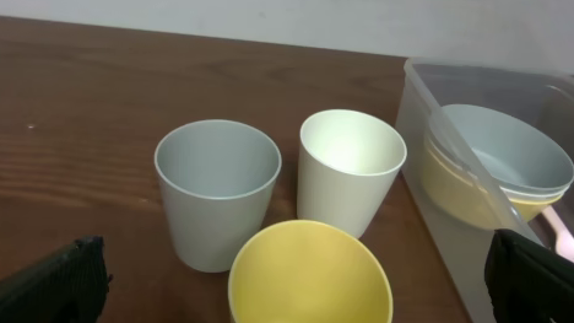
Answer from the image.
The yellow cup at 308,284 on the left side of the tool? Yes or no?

no

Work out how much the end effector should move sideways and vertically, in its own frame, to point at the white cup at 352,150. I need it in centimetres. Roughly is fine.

right: 5 cm; down: 10 cm

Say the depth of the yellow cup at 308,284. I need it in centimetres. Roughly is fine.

23 cm

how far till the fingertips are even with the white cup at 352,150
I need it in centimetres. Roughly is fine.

21 cm

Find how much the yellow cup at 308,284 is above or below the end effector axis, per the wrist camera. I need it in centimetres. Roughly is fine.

down: 11 cm

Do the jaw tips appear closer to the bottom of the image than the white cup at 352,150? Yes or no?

yes

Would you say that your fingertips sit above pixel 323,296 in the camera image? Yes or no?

yes

